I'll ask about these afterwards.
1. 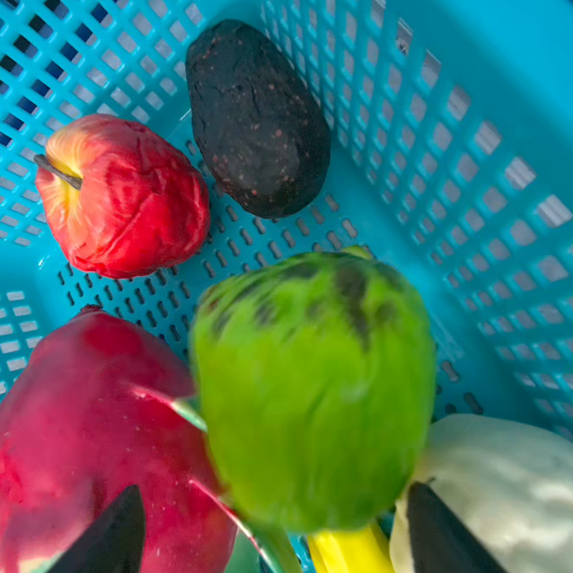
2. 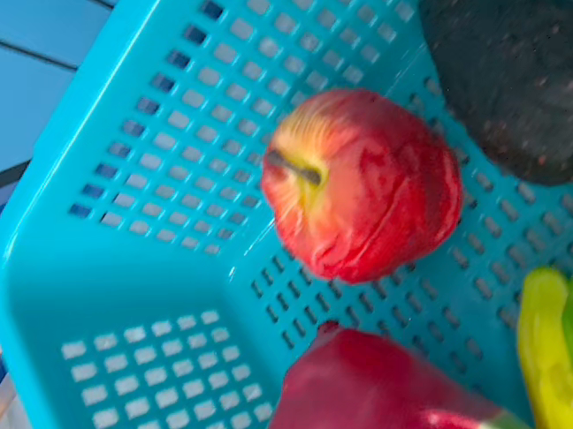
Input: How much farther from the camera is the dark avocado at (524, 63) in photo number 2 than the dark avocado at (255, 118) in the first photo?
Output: 43 mm.
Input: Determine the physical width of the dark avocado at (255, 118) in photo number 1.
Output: 49 mm.
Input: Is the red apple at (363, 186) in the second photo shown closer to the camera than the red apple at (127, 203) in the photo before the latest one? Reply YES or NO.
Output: NO.
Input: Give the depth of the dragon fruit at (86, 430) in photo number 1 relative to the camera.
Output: 120 mm.
